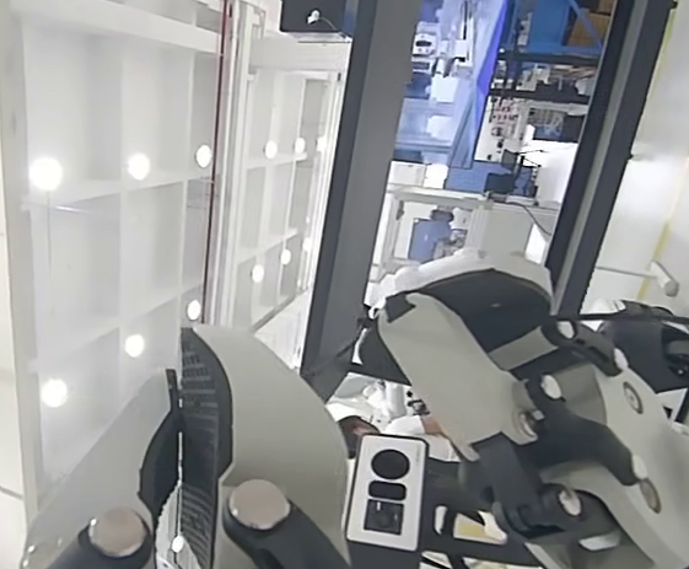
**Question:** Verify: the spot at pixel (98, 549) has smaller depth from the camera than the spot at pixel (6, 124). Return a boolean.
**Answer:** true

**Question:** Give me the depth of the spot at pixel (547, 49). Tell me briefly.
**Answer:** 3.70 metres from the camera.

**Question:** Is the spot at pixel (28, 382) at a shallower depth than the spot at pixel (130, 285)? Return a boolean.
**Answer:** true

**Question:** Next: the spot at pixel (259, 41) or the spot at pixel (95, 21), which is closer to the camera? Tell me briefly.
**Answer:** Pretty sure it's the spot at pixel (95, 21).

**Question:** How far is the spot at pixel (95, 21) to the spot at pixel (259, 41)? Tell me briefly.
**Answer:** ~1.49 metres

